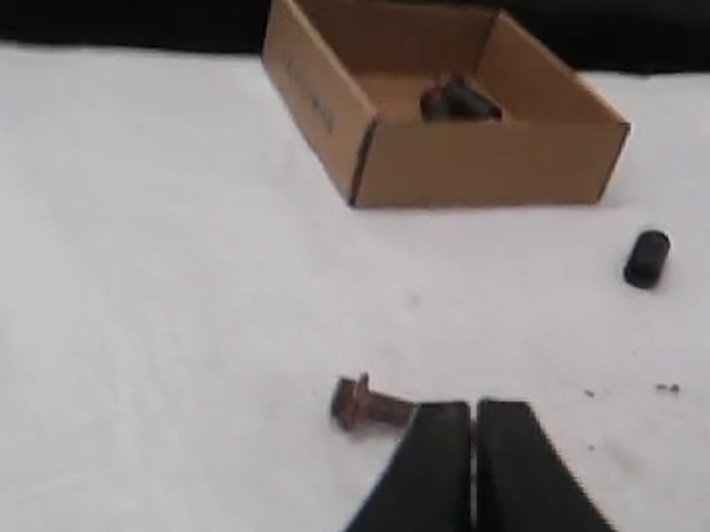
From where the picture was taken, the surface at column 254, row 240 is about 433 mm away.
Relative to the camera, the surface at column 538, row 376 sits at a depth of 395 mm.
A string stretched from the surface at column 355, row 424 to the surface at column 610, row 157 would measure 235 mm.
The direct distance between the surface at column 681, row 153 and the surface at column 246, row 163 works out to 295 mm.
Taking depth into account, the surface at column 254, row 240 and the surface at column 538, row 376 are 137 mm apart.
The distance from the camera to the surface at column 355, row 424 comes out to 350 mm.
